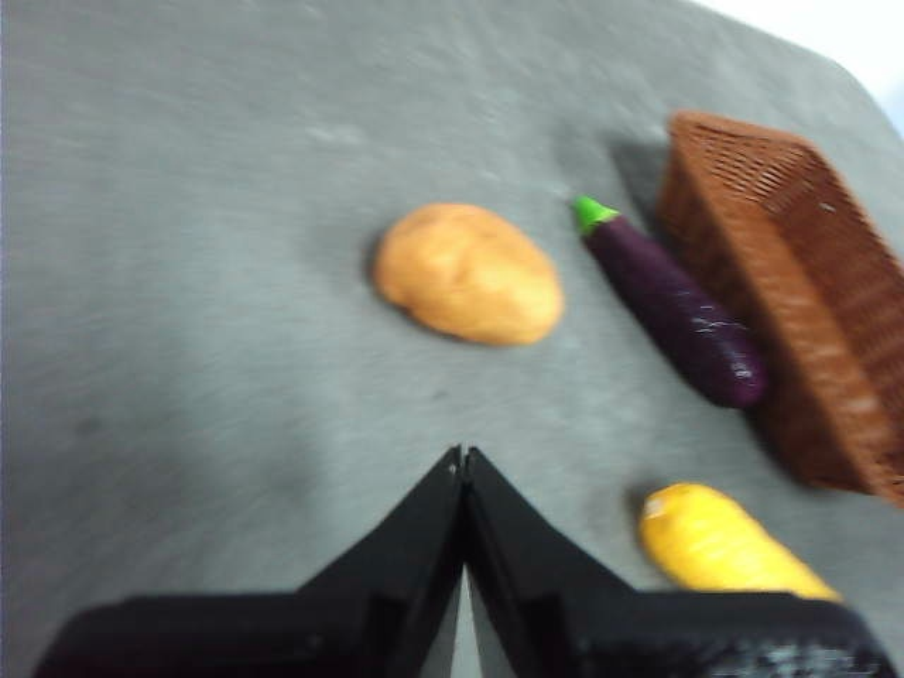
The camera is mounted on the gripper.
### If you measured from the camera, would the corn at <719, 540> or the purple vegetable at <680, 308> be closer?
That would be the corn.

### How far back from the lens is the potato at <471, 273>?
Around 0.287 m.

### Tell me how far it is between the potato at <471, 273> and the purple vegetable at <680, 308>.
I get 0.156 m.

